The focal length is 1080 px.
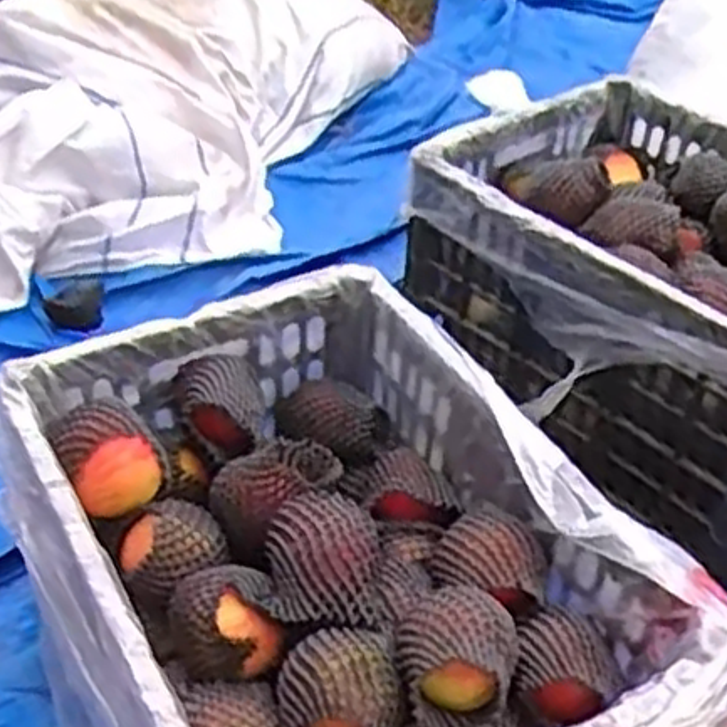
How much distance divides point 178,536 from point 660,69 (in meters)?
0.97

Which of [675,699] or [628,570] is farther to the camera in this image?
[628,570]

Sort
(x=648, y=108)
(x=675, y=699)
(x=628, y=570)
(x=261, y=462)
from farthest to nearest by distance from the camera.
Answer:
1. (x=648, y=108)
2. (x=261, y=462)
3. (x=628, y=570)
4. (x=675, y=699)

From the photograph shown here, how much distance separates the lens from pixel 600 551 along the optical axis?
74.1 centimetres

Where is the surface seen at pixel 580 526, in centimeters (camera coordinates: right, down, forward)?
(15.1, 11.4, 75.4)

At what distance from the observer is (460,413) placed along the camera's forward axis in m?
0.88

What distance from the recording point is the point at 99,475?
800 millimetres

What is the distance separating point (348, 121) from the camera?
1.78 metres

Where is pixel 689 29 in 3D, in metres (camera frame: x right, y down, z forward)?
(0.428, -0.439, 1.481)

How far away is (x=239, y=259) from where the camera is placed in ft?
4.96

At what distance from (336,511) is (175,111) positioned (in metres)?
0.92

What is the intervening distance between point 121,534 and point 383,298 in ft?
1.00

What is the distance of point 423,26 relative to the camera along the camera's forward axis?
2292 mm

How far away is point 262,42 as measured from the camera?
1661mm

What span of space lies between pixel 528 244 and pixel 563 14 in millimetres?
1333

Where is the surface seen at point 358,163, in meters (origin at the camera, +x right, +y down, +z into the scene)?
(-0.010, -0.329, 1.811)

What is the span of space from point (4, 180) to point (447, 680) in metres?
1.07

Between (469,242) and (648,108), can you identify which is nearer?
(469,242)

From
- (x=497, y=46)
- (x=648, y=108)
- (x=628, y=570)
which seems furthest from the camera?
(x=497, y=46)

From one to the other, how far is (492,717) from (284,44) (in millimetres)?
1228

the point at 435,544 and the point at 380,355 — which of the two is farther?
the point at 380,355

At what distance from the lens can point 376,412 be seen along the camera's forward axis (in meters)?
0.97

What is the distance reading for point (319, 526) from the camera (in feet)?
2.42
